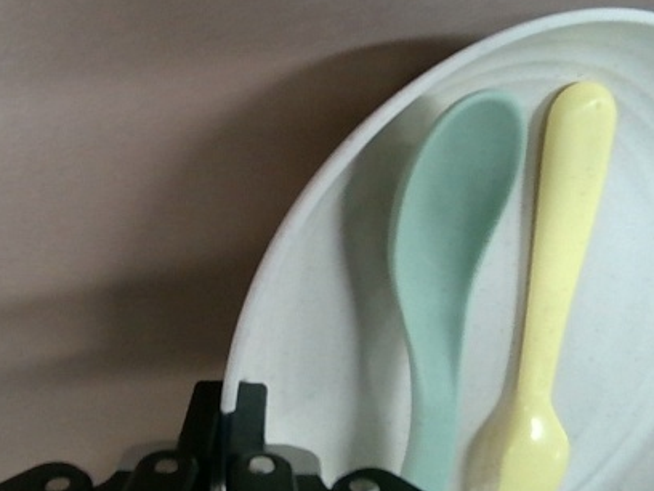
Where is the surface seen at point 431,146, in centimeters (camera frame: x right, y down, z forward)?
(2.5, -2.4, 15.2)

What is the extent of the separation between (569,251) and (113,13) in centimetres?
14.9

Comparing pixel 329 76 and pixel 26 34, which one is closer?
pixel 26 34

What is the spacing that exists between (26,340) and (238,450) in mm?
79

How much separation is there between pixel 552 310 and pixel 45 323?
6.05 inches

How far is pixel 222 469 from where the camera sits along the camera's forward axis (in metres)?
0.14

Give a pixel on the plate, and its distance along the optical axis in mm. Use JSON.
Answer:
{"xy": [311, 329], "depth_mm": 167}

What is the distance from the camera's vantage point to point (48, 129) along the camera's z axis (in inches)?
6.01

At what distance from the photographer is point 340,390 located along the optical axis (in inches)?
7.07

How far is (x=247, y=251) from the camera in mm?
183

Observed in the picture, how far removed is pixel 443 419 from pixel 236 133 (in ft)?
0.33

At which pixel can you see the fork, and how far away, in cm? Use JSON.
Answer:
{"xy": [552, 297], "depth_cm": 20.2}

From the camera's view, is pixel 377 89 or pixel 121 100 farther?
pixel 377 89

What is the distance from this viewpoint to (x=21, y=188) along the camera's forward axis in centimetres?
15.5

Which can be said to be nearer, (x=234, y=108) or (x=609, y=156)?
(x=234, y=108)

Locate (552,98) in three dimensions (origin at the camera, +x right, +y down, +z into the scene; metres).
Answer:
(0.063, -0.041, 0.177)

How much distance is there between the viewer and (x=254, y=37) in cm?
16.2

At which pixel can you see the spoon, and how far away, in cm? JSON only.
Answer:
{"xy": [449, 249], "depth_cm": 16.7}

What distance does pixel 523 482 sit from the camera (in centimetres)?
21.6

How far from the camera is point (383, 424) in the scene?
0.19m
